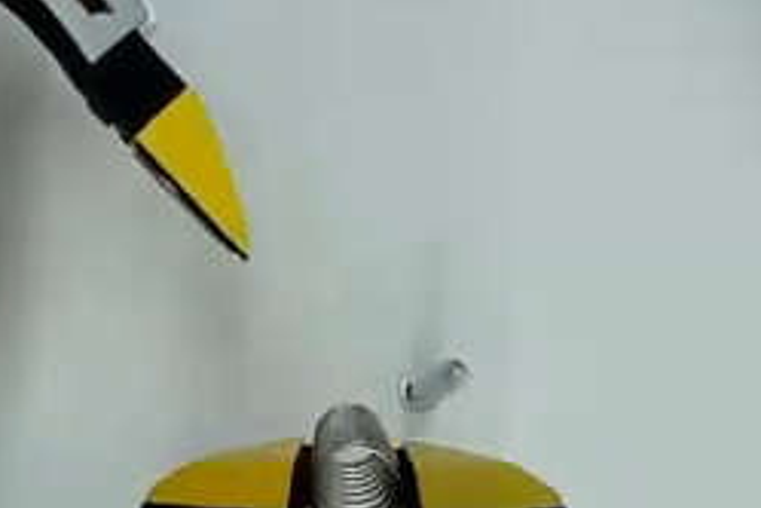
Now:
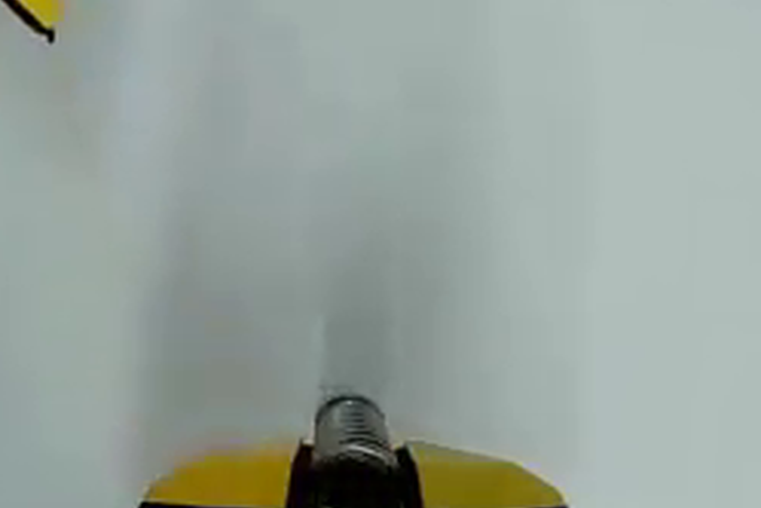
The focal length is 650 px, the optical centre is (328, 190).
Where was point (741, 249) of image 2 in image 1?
[674, 395]
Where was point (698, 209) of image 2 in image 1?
[642, 369]
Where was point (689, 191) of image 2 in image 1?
[636, 356]
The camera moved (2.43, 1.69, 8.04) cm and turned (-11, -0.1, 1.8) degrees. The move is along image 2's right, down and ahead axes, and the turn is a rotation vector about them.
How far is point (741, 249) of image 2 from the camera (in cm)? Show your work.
Match in image 1: (674, 395)
Lens distortion: too large to triangulate
Depth ≈ 16.3 cm
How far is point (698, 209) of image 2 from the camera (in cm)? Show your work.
Match in image 1: (642, 369)
Lens distortion: too large to triangulate
Depth ≈ 16.5 cm
